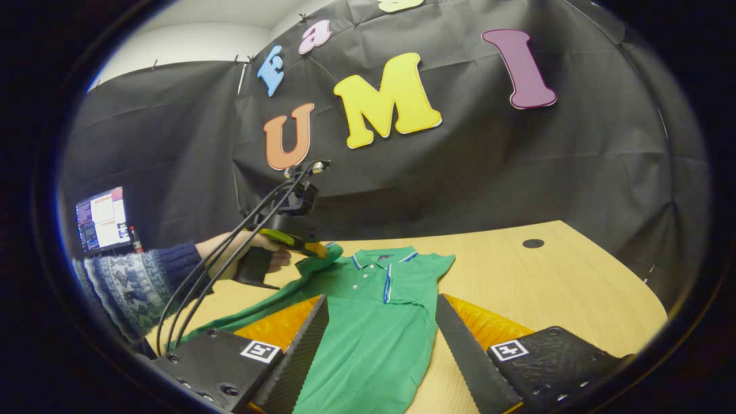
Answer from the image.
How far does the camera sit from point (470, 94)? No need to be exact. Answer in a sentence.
The distance from the camera to point (470, 94) is 489 mm.
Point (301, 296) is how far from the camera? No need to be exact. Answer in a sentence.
As far as I can tell, point (301, 296) is 420 mm from the camera.
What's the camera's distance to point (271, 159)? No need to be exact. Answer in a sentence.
From the viewpoint of this photo, point (271, 159) is 961 mm away.
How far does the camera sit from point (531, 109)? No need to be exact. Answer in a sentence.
Point (531, 109) appears at a camera distance of 412 mm.
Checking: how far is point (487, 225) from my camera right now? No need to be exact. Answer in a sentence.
In this image, the depth of point (487, 225) is roughly 599 mm.
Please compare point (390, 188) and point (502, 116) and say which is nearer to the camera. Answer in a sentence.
Between point (390, 188) and point (502, 116), the one that comes first in depth is point (502, 116).
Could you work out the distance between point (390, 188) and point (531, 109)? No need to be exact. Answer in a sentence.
Taking depth into account, point (390, 188) and point (531, 109) are 531 mm apart.
